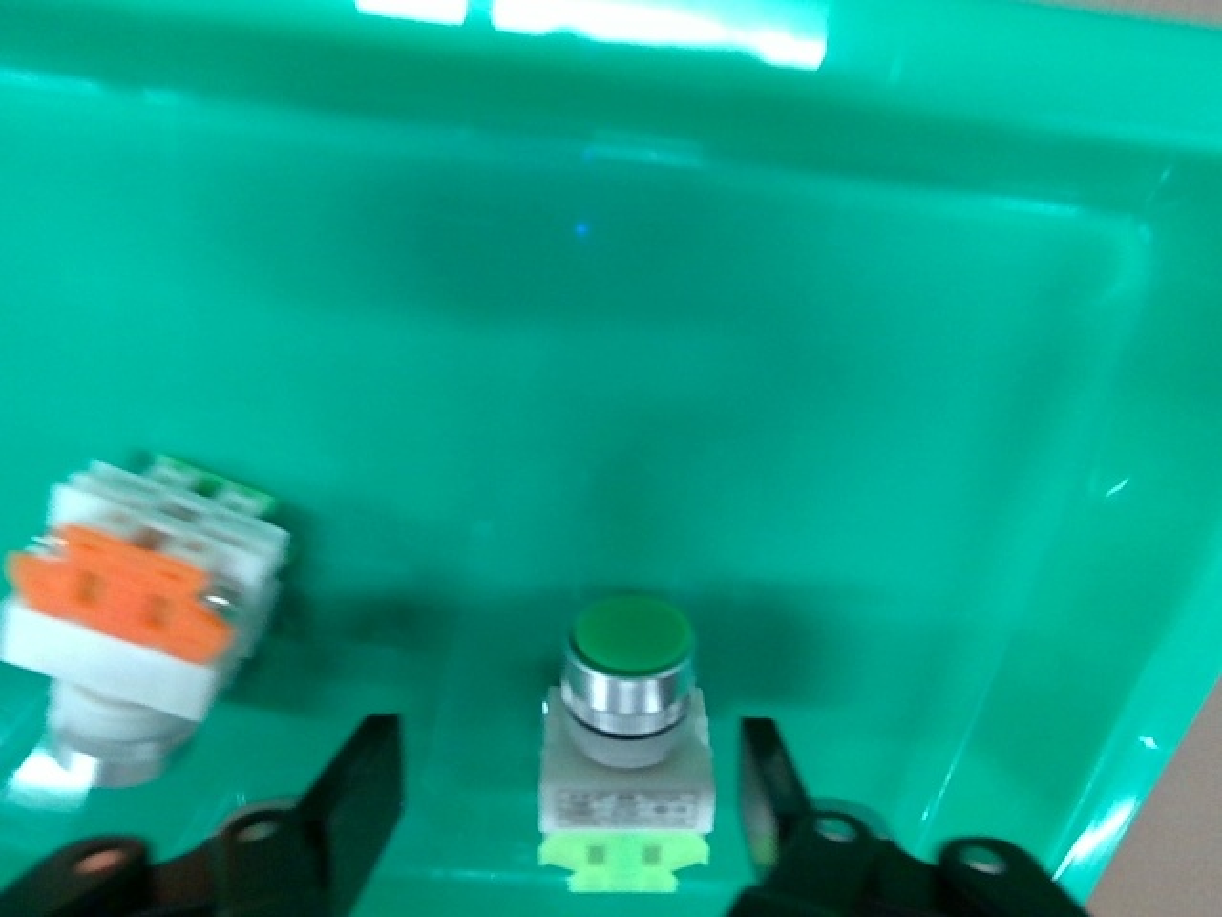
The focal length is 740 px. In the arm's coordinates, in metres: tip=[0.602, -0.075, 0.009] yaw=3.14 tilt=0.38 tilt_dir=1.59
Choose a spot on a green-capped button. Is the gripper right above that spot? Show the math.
Green-capped button: at (625, 742)
Going straight down, the gripper lands at: (570, 746)
Gap right in the image ≈ 0.012 m
Gap up in the image ≈ 0.016 m
Image right, in the arm's axes = (cos(yaw), sin(yaw)) = (cos(3.14), sin(3.14)) = (-1.000, 0.002)
Image up, in the arm's axes = (-sin(yaw), cos(yaw)) = (-0.002, -1.000)
Move = gap right × image right + gap up × image up = 0.012 × (-1.000, 0.002) + 0.016 × (-0.002, -1.000) = (-0.012, -0.016) m
New position = tip + move = (0.602, -0.075) + (-0.012, -0.016) = (0.590, -0.091) m
Length of the move = √((-0.012)² + (-0.016)²) = 0.02000 m
Lined up (within 0.02 m)? 0.02000 ≥ 0.02, so no
